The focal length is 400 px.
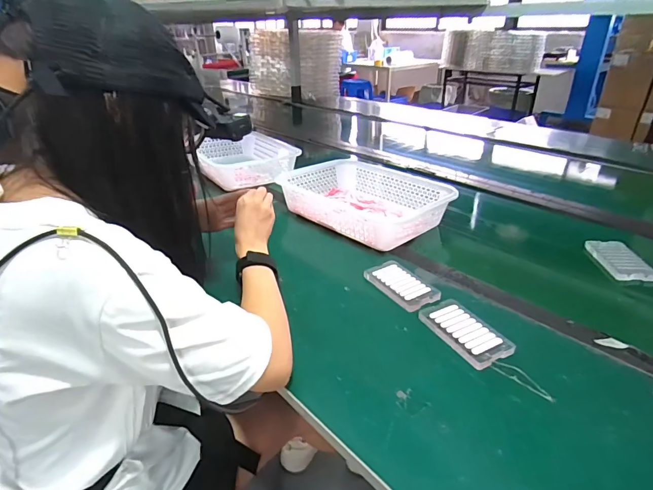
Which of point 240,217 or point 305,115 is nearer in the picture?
point 240,217

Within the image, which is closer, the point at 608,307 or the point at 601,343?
the point at 601,343

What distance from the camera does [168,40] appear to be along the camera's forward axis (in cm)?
46.5

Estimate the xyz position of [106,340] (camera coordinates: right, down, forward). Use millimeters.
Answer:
(-228, 99, 413)

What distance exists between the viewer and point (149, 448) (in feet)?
1.90

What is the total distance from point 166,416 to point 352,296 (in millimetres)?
348

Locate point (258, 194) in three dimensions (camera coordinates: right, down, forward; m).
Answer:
(-0.110, -0.081, 0.644)

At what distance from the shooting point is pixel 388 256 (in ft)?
2.61

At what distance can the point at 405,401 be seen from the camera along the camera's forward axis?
0.48 metres

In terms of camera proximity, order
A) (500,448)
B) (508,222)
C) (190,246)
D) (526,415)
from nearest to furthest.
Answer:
(500,448) → (526,415) → (190,246) → (508,222)

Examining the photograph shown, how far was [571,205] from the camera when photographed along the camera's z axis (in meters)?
1.03

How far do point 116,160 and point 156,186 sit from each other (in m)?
0.05

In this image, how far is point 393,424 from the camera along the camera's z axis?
454 millimetres

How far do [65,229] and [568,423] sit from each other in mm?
582

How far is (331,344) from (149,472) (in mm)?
319

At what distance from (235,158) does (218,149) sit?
65 millimetres

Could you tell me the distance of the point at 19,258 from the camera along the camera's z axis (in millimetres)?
387

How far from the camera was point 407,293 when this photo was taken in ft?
2.14

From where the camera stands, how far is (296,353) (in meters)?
0.56

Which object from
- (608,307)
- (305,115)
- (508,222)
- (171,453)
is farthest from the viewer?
(305,115)

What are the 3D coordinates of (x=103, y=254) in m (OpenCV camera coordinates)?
(-0.218, 0.010, 0.390)

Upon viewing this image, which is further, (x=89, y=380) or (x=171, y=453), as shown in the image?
(x=171, y=453)

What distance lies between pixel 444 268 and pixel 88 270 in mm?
586
